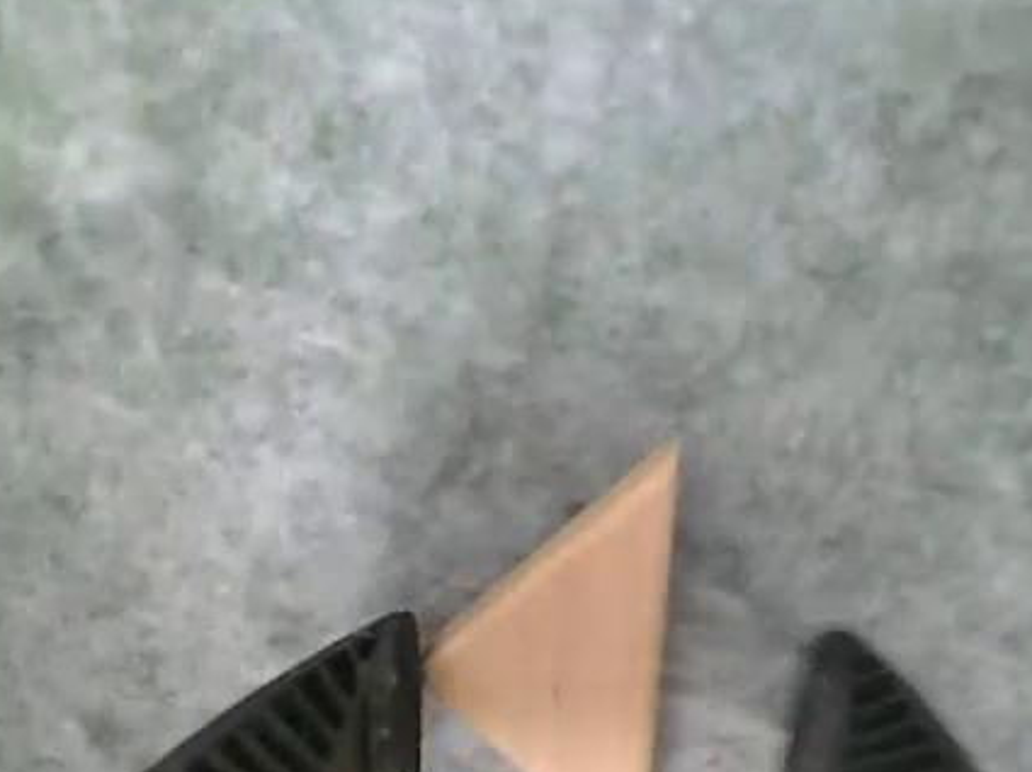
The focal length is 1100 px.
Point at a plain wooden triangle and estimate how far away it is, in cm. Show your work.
Pixel: (552, 663)
Endpoints: (434, 644), (659, 664)
Size in the image = sqrt((659 - 434)^2 + (664 - 644)^2) = 226 px
True size: about 2.4 cm
Depth = focal length * true size / size in the image = 1100 * 2.4 / 226 = 11.7 cm
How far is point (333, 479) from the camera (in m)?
0.12
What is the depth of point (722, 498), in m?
0.12
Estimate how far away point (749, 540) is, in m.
0.12
